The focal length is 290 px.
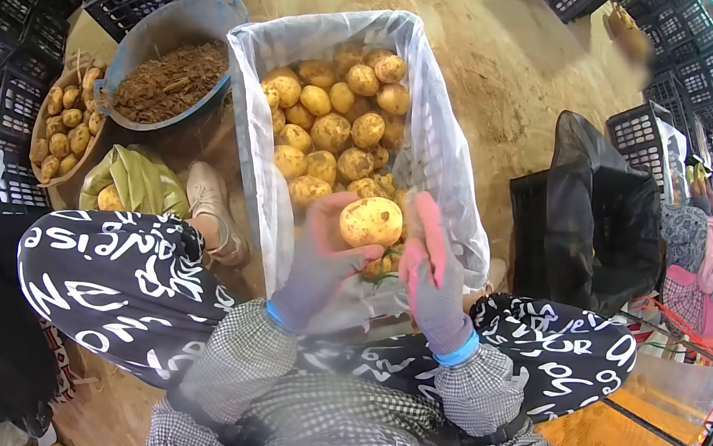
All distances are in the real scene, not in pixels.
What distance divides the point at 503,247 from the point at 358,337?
512 millimetres

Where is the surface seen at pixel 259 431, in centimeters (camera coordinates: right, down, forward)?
(-11.0, 24.5, 26.3)

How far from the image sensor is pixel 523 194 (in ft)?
2.371

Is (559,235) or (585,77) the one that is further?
(585,77)

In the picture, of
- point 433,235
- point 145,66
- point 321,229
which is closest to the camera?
point 433,235

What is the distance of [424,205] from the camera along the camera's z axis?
11.79 inches

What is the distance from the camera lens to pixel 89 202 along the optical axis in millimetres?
464

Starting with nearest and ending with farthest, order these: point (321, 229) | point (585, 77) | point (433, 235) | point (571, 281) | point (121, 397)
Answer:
1. point (433, 235)
2. point (321, 229)
3. point (571, 281)
4. point (121, 397)
5. point (585, 77)

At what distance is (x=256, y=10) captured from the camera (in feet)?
2.430

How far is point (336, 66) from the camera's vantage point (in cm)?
52.7

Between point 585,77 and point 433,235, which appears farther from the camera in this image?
point 585,77

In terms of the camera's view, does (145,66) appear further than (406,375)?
Yes

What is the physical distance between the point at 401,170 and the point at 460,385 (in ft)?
1.586

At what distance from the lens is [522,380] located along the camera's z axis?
30.7 centimetres

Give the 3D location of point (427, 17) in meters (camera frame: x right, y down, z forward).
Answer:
(0.253, -0.693, 0.784)

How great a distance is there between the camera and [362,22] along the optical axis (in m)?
0.427

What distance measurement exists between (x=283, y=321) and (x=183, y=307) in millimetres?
115

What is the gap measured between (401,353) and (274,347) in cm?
19.8

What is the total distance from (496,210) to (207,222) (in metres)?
0.733

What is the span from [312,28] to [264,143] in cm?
22.7

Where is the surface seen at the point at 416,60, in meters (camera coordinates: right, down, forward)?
(0.114, -0.298, 0.469)

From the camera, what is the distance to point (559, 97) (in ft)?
2.809

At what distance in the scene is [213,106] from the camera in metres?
0.655
